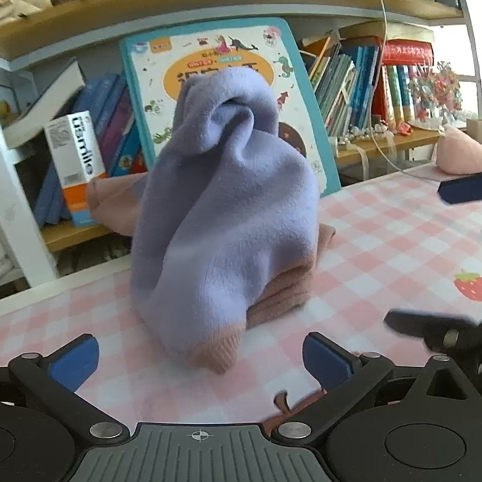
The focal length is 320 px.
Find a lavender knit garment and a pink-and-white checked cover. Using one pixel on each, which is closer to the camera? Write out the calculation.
Lavender knit garment: at (227, 218), depth ~ 22.1 cm
Pink-and-white checked cover: at (397, 249), depth ~ 26.9 cm
Compare the depths: 22.1 < 26.9
Closer: lavender knit garment
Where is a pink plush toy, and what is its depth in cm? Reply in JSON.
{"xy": [459, 154], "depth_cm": 36.8}
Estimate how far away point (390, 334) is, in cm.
18.9
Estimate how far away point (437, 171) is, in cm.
41.9
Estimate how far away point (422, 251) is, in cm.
25.6
